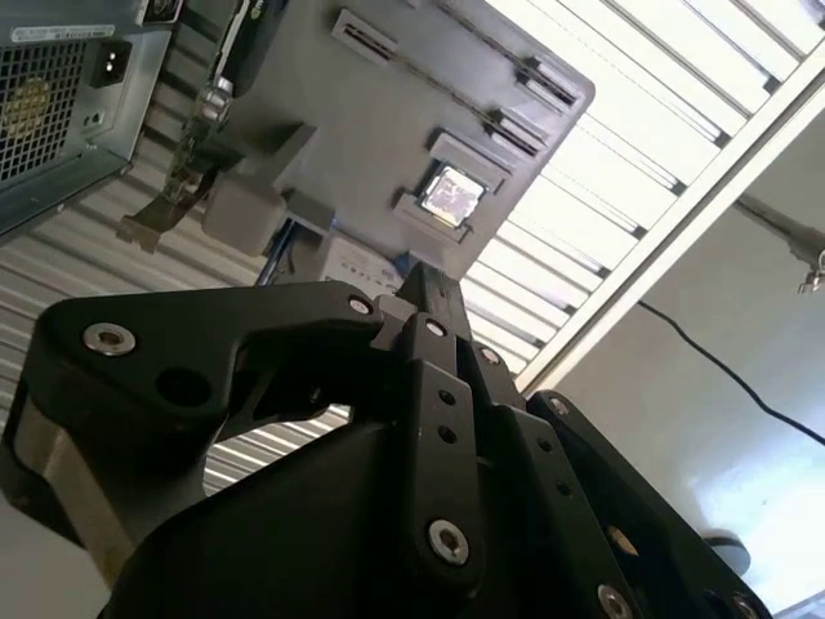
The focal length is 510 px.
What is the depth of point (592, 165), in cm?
34.9
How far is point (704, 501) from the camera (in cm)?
164.7
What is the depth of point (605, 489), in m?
0.099
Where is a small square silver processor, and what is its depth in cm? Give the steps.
Position in the image: (454, 194)
Opposite edges: (438, 218), (466, 174)
Size in the image = sqrt((466 - 438)^2 + (218 - 174)^2) = 52 px
True size ≈ 3.4 cm
Distance = focal length * true size / size in the image = 510 * 3.4 / 52 = 33.3 cm
